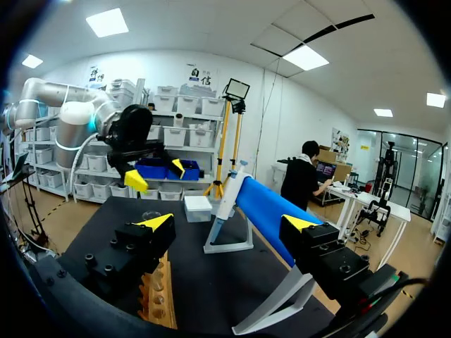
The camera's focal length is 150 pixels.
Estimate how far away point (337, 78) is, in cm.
194.4
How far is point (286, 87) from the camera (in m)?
2.667
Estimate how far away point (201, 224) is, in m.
0.559
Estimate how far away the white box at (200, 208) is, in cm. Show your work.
Actual size ~ 10.8 cm
Edge pixels: (184, 208), (211, 208)
Size in pixels = 211 - 184 = 27 px
Distance = focal length * actual size / size in pixels = 150 * 10.8 / 27 = 60.0 cm
